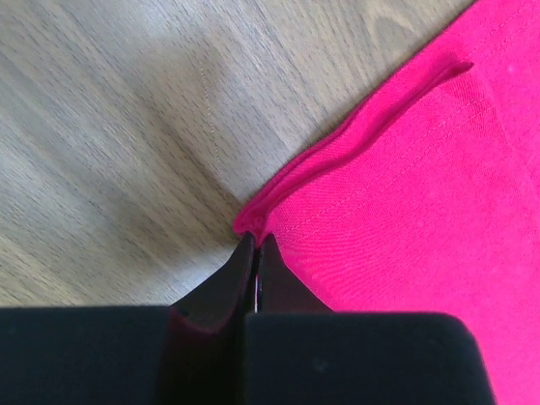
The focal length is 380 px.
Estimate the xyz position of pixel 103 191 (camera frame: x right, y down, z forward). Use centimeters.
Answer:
(-5.9, -0.4, 13.5)

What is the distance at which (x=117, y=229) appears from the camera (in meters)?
0.140

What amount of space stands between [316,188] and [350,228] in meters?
0.025

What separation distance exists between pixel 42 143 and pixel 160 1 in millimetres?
61

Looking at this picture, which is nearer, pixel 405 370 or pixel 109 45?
pixel 405 370

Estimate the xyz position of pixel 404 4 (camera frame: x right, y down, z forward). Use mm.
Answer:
(50, -74, 139)

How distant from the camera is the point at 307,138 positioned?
0.480ft

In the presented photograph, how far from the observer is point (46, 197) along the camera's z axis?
5.17 inches

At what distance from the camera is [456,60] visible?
15.0 cm

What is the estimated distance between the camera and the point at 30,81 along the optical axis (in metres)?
0.119

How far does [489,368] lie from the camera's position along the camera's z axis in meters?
0.212

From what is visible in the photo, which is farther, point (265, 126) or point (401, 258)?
point (401, 258)

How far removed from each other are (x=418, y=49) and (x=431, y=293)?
114 mm

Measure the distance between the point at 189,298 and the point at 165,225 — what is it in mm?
64

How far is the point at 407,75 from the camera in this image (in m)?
0.147

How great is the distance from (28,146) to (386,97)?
13.0 centimetres

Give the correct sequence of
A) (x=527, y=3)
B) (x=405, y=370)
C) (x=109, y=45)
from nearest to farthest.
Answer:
1. (x=405, y=370)
2. (x=109, y=45)
3. (x=527, y=3)

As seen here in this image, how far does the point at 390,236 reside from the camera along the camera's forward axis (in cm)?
16.9

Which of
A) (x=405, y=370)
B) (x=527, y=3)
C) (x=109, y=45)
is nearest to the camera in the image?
(x=405, y=370)

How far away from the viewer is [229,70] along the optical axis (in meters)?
0.132

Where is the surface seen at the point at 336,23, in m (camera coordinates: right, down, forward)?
(0.024, -0.065, 0.135)

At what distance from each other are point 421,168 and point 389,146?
0.064ft

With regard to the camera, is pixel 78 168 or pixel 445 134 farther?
pixel 445 134
